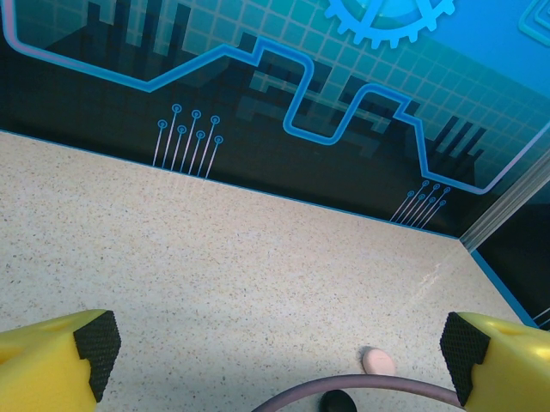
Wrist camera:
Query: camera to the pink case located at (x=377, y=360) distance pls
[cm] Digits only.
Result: 49.2
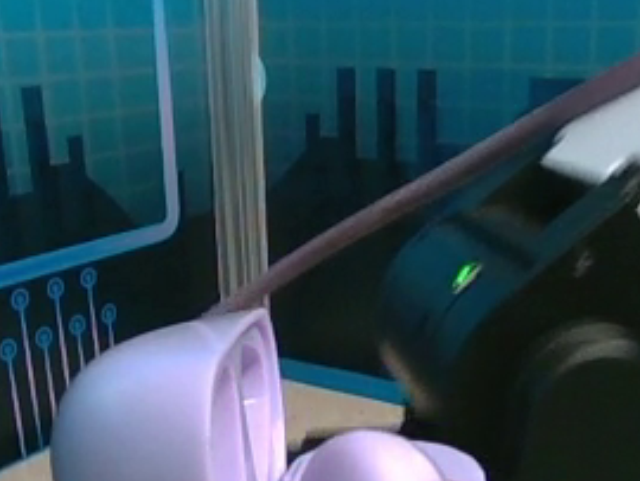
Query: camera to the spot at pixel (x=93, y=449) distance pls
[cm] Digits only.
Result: 7.0
